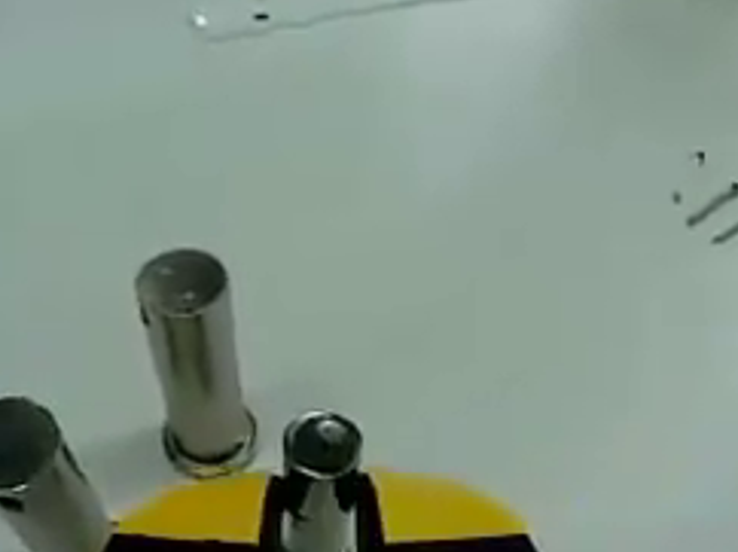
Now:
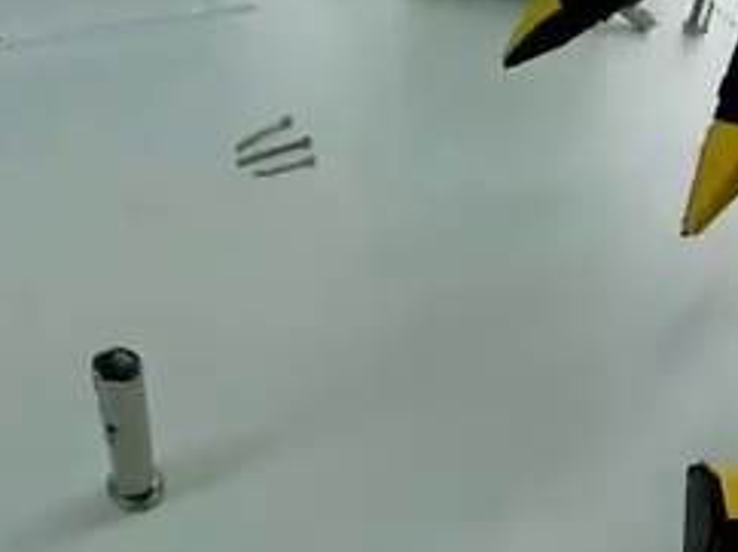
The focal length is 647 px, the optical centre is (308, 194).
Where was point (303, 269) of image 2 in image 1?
out of view
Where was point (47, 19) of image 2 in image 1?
out of view
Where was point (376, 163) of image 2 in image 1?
out of view
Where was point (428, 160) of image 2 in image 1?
out of view
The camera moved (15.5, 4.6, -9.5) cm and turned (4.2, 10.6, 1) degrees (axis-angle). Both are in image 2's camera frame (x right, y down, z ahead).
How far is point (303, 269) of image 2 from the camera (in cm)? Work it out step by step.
Match in image 1: out of view, so can't triangulate
Depth ~ 29.7 cm
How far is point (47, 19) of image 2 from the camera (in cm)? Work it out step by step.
Match in image 1: out of view, so can't triangulate
Depth ~ 54.0 cm
